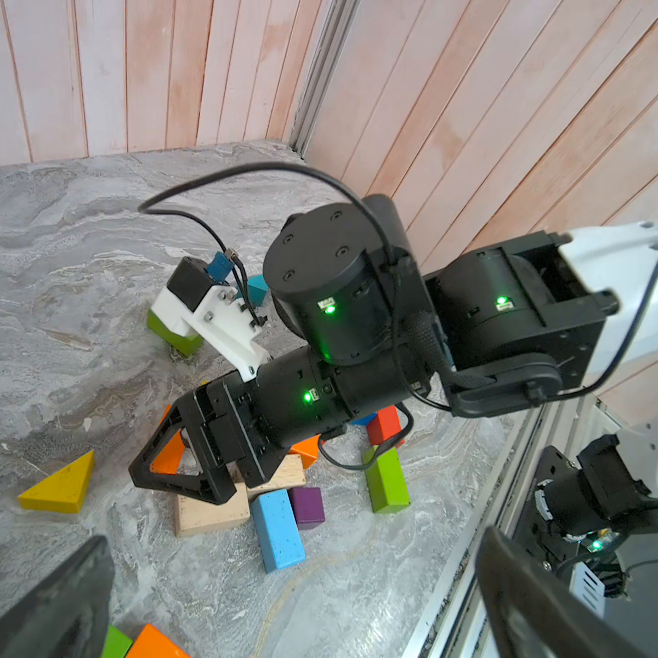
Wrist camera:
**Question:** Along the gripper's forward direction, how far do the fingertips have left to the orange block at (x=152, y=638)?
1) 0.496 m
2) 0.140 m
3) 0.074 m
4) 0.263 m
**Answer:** 3

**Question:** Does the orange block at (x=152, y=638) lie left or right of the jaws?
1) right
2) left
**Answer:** 2

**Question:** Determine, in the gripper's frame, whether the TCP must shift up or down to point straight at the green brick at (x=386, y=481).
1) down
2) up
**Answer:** 1

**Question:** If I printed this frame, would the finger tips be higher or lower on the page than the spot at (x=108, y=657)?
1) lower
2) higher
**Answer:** 2

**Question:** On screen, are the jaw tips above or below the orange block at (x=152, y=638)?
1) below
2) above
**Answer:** 2

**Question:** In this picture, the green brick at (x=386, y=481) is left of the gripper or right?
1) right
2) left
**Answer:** 1

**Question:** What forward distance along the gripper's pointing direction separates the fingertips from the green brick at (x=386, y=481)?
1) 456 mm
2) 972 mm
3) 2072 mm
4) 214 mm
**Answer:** 4

